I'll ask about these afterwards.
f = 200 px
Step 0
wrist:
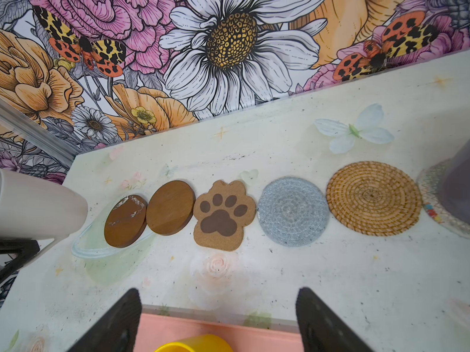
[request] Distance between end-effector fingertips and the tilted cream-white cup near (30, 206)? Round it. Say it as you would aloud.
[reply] twenty-six centimetres
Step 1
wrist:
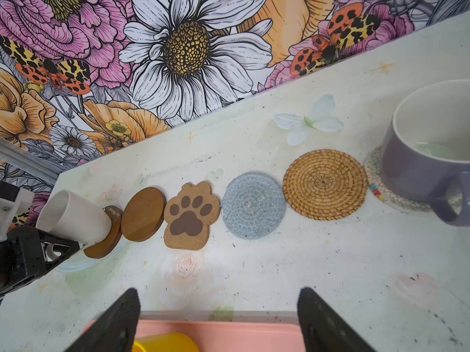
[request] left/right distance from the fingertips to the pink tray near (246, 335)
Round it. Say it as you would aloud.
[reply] four centimetres right
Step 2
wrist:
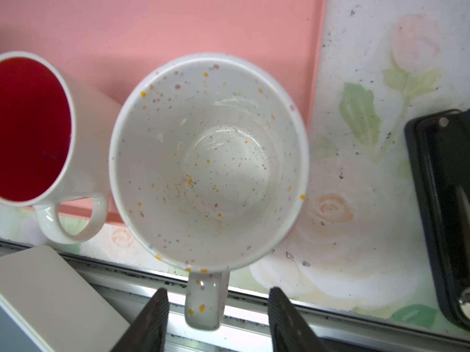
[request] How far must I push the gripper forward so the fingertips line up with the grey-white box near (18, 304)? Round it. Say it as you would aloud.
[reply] four centimetres
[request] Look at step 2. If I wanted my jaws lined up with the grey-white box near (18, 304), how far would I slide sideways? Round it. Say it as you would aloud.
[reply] fifteen centimetres left
